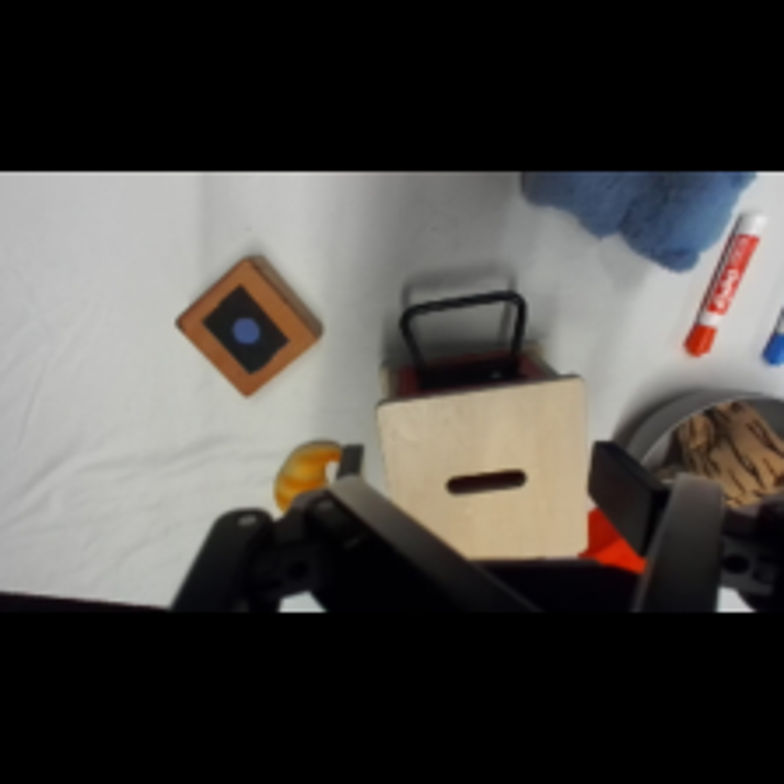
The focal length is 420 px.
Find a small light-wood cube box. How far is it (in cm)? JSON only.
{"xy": [250, 323], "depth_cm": 36.6}
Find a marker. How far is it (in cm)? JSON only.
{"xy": [750, 225], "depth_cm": 36.2}
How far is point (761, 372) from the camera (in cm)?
41.8
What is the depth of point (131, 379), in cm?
42.3
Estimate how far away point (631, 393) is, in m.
0.426
